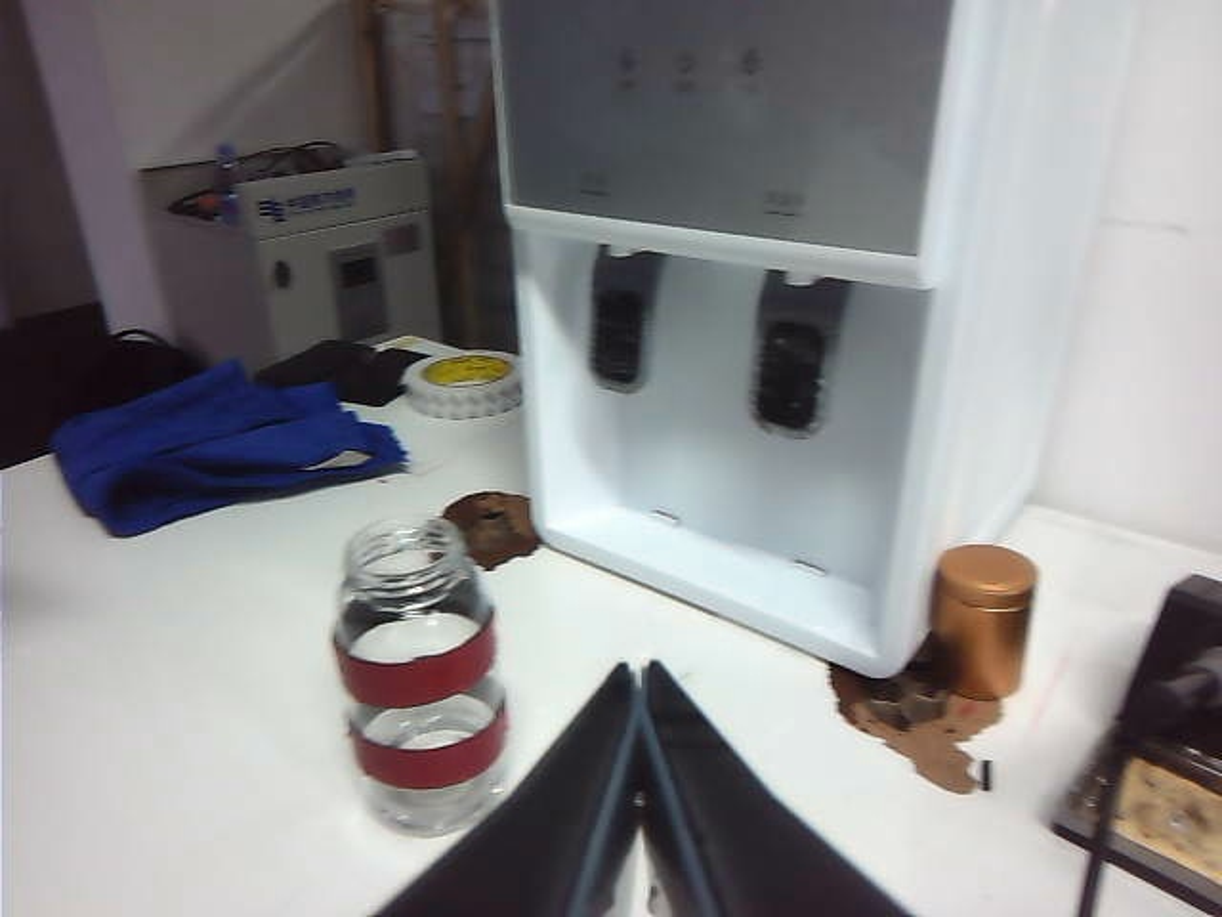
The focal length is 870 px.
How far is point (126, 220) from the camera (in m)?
1.938
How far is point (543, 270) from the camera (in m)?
0.467
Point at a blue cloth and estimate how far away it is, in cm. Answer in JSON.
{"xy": [214, 440], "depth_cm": 64.4}
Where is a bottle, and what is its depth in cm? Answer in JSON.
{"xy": [413, 629], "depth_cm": 31.8}
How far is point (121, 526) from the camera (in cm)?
57.6
